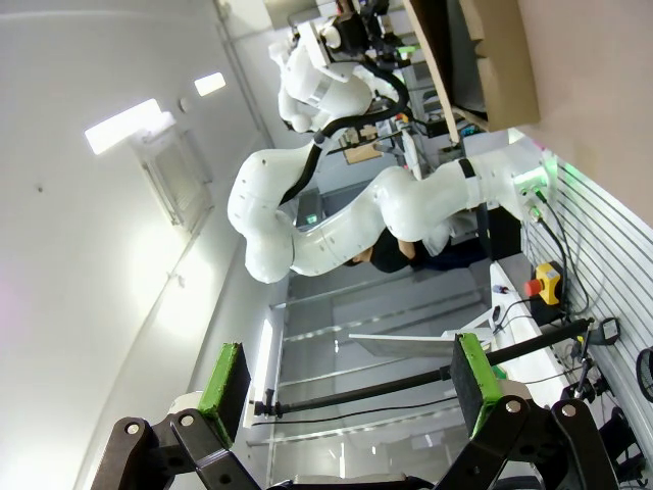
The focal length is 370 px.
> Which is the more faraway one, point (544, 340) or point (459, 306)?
point (459, 306)
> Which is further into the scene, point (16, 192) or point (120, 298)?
point (120, 298)
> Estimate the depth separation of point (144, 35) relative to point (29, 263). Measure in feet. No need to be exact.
4
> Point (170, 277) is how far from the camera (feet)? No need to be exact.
8
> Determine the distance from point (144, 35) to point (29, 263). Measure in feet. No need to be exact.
8
